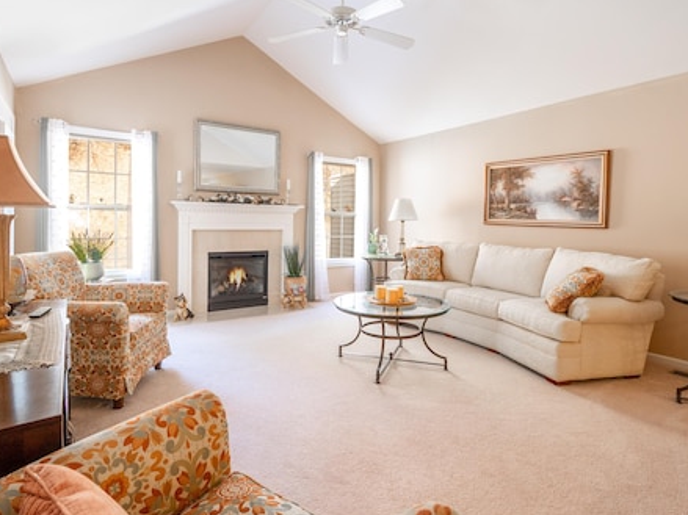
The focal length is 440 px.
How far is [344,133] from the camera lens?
6489 mm

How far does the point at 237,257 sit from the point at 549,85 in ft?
13.3

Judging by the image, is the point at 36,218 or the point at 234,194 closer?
the point at 36,218

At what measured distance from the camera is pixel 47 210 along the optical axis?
441 cm

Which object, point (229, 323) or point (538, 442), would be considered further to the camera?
point (229, 323)

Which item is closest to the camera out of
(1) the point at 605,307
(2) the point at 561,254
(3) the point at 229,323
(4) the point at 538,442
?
(4) the point at 538,442

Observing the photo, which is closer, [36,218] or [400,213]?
[36,218]

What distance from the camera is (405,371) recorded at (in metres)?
3.60

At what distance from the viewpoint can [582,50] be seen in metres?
3.75

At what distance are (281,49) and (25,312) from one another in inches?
171

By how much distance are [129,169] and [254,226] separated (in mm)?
1602

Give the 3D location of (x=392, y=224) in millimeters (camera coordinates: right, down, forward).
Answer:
(748, -528, 6800)

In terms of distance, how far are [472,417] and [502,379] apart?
78cm

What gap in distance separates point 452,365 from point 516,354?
55cm

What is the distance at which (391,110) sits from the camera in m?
5.83

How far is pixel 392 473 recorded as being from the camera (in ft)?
7.34

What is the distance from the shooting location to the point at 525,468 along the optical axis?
7.54 feet

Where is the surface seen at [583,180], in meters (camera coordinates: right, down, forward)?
(2.39, -0.78, 4.37)

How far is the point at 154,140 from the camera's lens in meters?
4.89

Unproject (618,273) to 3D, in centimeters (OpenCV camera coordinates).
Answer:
(222, 12, 361)

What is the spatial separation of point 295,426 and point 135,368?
3.93ft

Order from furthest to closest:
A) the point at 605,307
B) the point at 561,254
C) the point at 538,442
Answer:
the point at 561,254, the point at 605,307, the point at 538,442

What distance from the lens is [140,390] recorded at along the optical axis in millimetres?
3159
